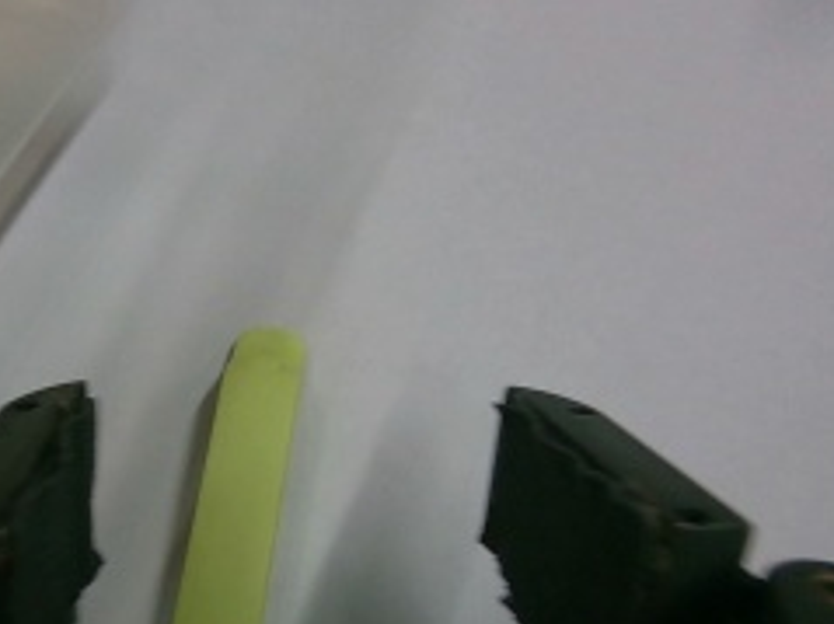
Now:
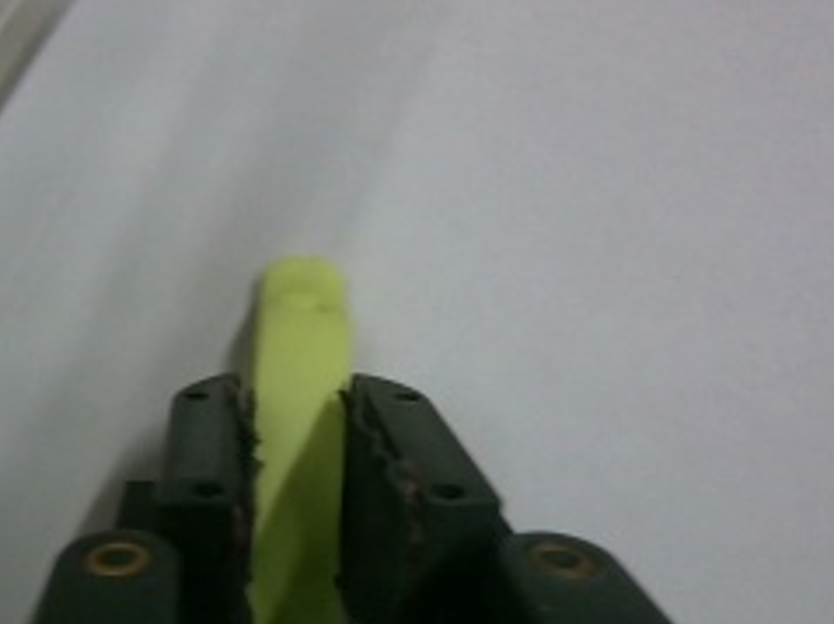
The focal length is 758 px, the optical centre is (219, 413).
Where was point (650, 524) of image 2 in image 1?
hidden
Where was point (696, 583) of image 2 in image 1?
hidden
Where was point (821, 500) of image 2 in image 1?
hidden
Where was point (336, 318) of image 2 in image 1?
[297, 374]
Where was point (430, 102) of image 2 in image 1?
[385, 200]
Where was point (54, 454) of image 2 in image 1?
hidden
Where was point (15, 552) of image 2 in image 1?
hidden
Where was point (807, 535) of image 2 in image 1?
hidden
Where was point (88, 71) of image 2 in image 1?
[101, 173]
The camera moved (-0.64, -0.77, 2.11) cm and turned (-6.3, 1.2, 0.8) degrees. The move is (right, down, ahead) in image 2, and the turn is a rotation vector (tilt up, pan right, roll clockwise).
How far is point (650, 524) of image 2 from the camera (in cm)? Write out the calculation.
Match in image 1: hidden, so can't triangulate
Depth by eye ≈ 10.8 cm
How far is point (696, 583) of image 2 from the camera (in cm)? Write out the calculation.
Match in image 1: hidden, so can't triangulate
Depth by eye ≈ 10.5 cm
